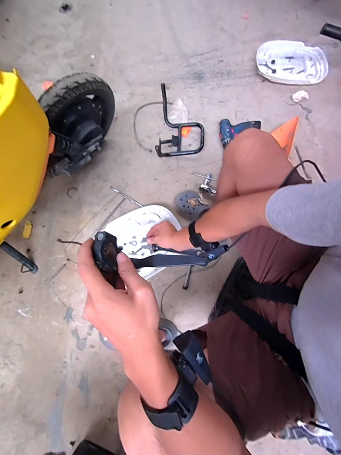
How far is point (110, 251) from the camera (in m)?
0.239
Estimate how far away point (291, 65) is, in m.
0.982
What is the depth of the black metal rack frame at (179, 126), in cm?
85.4
